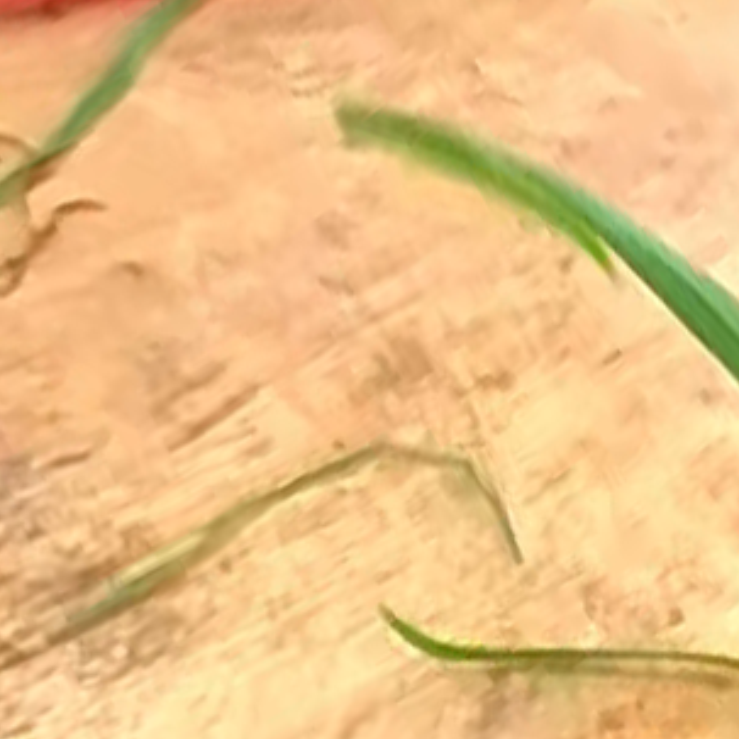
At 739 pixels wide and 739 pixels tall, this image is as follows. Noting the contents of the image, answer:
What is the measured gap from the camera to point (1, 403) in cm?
43.5

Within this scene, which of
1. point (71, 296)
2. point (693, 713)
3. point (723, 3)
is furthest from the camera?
point (723, 3)

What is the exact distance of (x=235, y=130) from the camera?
1.708 ft

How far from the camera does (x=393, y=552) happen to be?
40.4 centimetres

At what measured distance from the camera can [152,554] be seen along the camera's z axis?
40.1 cm

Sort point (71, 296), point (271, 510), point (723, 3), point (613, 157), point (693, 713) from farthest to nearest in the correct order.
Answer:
point (723, 3) → point (613, 157) → point (71, 296) → point (271, 510) → point (693, 713)

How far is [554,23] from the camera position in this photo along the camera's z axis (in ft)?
1.84

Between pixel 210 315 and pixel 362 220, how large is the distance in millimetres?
55

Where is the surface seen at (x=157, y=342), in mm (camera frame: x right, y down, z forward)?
(-55, -7, 452)

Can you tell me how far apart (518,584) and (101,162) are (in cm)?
18.8

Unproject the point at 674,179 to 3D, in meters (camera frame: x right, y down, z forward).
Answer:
(0.089, -0.055, 0.507)

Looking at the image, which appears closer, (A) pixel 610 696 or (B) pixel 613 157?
(A) pixel 610 696

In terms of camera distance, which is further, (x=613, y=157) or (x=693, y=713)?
(x=613, y=157)

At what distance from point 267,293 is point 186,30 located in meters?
0.12

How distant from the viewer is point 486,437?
0.43 meters

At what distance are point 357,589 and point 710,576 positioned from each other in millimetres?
83

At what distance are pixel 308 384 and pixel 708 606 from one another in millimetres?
115

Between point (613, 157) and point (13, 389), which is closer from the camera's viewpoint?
point (13, 389)

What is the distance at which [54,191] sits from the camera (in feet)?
1.60

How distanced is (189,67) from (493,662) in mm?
235

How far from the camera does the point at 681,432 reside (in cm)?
43.8

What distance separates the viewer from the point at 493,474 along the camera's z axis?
0.42 m

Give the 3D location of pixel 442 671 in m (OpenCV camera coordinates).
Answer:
(0.016, 0.067, 0.379)
